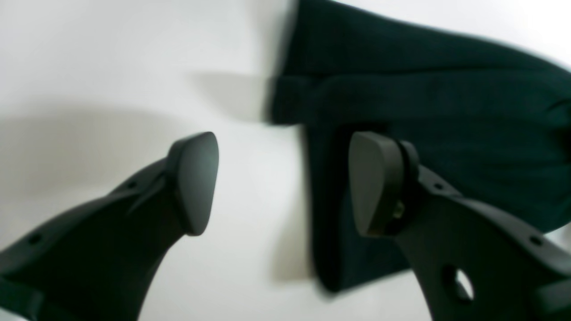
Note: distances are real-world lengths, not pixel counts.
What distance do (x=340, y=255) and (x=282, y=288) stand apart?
0.158 ft

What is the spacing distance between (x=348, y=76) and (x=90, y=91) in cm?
15.7

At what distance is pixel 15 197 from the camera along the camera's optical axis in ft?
0.379

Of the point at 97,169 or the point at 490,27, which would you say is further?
the point at 490,27

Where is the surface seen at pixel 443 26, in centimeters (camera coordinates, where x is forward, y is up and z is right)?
(20.3, 11.6, 13.0)

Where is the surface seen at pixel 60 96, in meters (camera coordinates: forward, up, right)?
(0.120, 0.034, -0.116)

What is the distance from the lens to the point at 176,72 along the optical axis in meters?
0.137

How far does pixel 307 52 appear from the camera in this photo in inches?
6.38

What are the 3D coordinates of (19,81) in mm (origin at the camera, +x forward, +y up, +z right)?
(114, 40, -131)

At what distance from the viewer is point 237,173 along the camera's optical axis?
0.500 feet

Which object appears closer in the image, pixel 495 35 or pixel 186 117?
pixel 186 117

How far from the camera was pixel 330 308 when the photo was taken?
0.186 meters

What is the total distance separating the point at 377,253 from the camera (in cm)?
19.0

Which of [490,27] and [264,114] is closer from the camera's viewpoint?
[264,114]

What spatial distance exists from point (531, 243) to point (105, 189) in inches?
6.65

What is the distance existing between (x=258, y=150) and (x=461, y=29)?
209 mm

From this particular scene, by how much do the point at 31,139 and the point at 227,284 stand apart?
0.130 meters

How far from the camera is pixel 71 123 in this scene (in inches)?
4.81

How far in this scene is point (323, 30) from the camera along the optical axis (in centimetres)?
16.4

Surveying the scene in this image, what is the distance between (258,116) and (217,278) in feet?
0.347

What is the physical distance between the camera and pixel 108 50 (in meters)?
0.126
